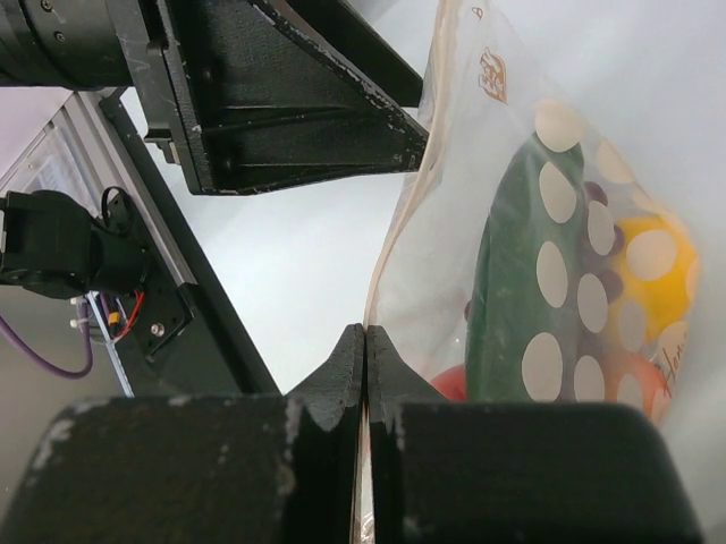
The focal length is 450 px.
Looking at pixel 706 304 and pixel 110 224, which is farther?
pixel 110 224

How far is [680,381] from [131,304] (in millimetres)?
504

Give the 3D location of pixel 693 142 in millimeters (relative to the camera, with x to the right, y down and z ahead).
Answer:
(239, -106, 327)

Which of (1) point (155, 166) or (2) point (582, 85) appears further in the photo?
(1) point (155, 166)

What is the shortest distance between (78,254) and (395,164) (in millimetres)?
360

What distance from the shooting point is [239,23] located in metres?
0.140

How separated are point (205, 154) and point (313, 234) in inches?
10.43

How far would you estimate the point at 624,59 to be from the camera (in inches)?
13.81

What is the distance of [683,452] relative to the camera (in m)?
0.304

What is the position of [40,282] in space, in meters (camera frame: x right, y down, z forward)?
(-0.296, 0.001, 0.372)

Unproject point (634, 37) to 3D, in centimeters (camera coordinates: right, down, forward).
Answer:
(20.9, -19.8, 34.9)

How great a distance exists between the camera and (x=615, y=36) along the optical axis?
35.5 cm

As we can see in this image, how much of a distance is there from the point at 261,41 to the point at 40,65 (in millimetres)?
100

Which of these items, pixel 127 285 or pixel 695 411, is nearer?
pixel 695 411

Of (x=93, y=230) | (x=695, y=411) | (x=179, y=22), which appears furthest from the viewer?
(x=93, y=230)

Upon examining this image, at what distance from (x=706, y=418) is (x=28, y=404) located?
65.6 centimetres

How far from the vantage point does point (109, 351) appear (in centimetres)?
46.2

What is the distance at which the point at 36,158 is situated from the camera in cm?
57.3

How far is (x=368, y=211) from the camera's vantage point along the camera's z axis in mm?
407

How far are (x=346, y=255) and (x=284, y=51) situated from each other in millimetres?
274

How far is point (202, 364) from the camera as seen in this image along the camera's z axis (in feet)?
1.366

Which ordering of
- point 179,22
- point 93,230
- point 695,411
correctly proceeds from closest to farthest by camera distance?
point 179,22 < point 695,411 < point 93,230

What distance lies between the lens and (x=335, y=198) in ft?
1.388
